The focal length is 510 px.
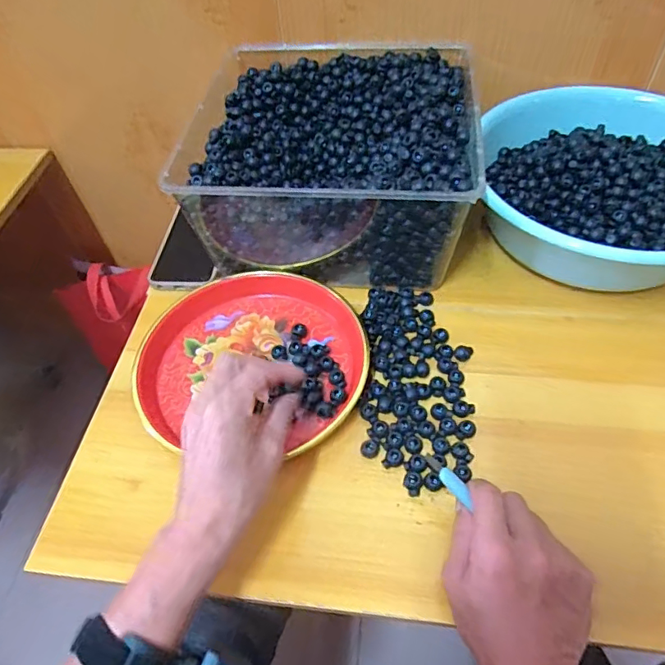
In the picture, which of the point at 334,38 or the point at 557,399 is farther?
the point at 334,38

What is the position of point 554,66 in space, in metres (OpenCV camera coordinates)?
(0.252, -0.301, 0.579)

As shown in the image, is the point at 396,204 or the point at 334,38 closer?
the point at 396,204

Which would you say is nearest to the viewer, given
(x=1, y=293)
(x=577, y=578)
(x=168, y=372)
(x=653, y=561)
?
(x=577, y=578)

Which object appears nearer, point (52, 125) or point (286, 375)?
point (286, 375)

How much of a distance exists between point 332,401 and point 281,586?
0.515 feet

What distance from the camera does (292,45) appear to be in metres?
0.597

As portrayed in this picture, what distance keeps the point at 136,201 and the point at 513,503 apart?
824 millimetres

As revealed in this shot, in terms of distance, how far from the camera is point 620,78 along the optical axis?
0.576 metres

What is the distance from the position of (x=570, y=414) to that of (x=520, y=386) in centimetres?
4.9

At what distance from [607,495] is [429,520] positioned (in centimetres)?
14.5

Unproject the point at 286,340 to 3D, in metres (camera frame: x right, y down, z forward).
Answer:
(-0.046, 0.008, 0.518)

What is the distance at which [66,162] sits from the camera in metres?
0.786

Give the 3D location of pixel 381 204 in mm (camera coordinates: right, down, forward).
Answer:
(43, -114, 454)

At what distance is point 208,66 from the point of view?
34.50 inches

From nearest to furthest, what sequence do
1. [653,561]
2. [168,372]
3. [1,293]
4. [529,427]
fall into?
1. [653,561]
2. [529,427]
3. [168,372]
4. [1,293]

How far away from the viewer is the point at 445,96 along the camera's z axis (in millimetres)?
535

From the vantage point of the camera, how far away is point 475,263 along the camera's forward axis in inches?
22.12

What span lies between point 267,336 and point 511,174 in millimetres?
315

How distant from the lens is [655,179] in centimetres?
52.5

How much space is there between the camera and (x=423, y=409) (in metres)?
0.461

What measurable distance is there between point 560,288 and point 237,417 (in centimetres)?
37.9

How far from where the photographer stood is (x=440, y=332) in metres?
0.507
